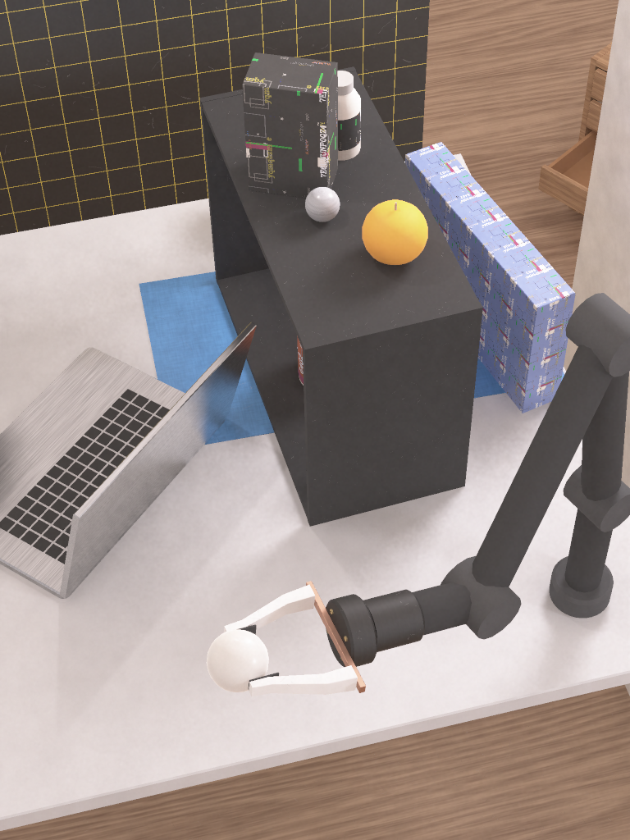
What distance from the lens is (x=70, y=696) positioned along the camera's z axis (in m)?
1.713

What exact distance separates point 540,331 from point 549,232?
174.3cm

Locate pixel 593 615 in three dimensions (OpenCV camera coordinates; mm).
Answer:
(324, 228, 1765)

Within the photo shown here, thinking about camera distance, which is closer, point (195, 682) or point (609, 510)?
point (609, 510)

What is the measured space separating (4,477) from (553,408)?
782 millimetres

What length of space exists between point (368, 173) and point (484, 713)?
0.643 m

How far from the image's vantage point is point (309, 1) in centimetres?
229.7

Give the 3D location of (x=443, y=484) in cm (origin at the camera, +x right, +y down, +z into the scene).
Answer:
(15.9, 8.0, 187.9)

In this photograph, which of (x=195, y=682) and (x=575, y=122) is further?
(x=575, y=122)

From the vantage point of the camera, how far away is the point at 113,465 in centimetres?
191.1

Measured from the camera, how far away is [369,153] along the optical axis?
182.2cm

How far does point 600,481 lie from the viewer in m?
1.585

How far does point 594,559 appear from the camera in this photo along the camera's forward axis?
1.702 meters

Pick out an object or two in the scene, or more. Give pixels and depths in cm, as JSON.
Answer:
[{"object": "ball", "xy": [322, 204], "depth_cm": 171.5}, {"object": "box", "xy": [290, 124], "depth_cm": 169.2}]

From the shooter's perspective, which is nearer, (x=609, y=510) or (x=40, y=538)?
(x=609, y=510)

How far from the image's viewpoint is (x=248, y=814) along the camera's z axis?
2.617 meters

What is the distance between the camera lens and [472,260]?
1940mm

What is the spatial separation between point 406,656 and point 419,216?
0.501 m
